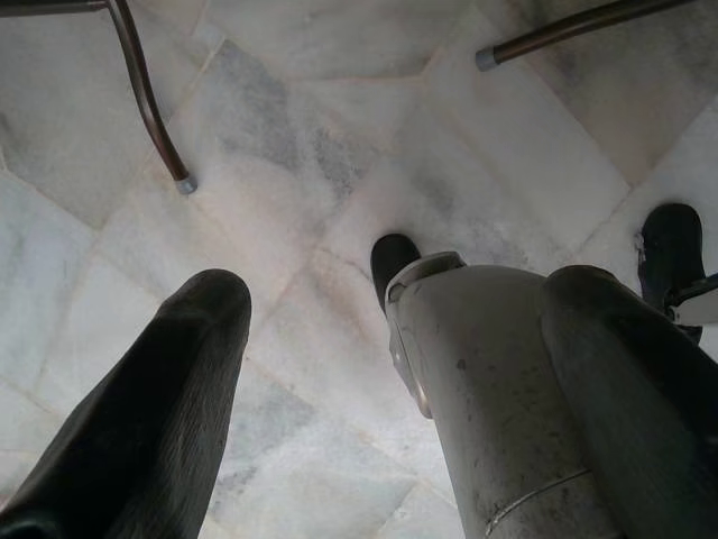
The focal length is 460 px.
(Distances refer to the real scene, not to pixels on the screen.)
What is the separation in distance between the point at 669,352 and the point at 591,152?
0.570 meters

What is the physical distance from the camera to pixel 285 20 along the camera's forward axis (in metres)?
0.563

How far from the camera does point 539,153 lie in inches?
22.27

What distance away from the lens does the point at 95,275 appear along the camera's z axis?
0.614 meters

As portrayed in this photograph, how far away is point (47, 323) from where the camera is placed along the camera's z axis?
62.7 centimetres

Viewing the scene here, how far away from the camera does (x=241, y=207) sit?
0.592 m

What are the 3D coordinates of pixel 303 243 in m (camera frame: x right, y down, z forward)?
(-0.076, -0.031, 0.593)

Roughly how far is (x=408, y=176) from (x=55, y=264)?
0.486 m

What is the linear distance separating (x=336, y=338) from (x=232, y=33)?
406 mm

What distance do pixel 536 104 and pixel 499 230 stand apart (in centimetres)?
15.9

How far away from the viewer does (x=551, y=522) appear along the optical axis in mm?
96

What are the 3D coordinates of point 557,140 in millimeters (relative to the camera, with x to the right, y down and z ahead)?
(240, -155, 563)

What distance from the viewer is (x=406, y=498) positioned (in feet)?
2.045

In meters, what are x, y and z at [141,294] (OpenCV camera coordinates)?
(-0.294, 0.037, 0.612)

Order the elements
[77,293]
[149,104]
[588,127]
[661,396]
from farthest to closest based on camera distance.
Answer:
[77,293], [588,127], [149,104], [661,396]

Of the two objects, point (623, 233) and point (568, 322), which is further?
point (623, 233)

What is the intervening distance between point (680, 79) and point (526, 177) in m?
0.212

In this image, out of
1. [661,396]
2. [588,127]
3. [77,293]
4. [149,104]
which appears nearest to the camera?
[661,396]

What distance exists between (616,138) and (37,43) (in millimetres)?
735

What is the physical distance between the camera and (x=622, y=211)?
569mm

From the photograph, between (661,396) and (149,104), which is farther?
(149,104)

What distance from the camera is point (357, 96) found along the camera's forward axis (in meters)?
0.570

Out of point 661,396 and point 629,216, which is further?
point 629,216
